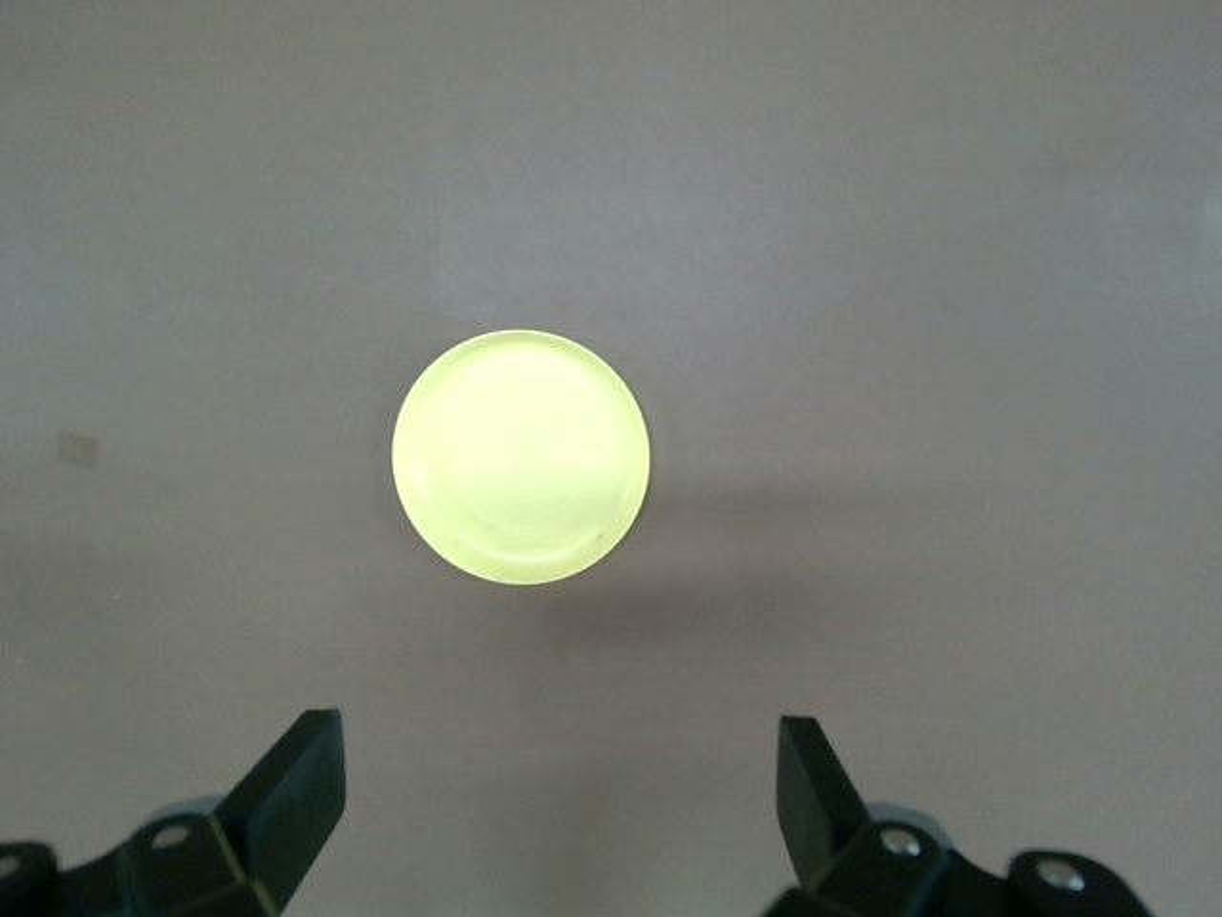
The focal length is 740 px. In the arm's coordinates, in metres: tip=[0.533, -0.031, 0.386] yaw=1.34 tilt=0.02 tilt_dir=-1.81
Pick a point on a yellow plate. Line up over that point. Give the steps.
Yellow plate: pixel (520, 449)
Spot straight below the gripper: (606, 482)
Error right in the picture ≈ -0.062 m
Error up in the picture ≈ 0.024 m
Picture right, in the arm's axes = (cos(yaw), sin(yaw)) = (cos(1.34), sin(1.34)) = (0.229, 0.973)
Picture up, in the arm's axes = (-sin(yaw), cos(yaw)) = (-0.973, 0.229)
Move = error right × picture right + error up × picture up = -0.062 × (0.229, 0.973) + 0.024 × (-0.973, 0.229) = (-0.038, -0.055) m
Goal = tip + move = (0.533, -0.031) + (-0.038, -0.055) = (0.495, -0.086) m
Length of the move = √((-0.038)² + (-0.055)²) = 0.067 m
Lined up before the move (within 0.02 m)? 0.067 ≥ 0.02, so no
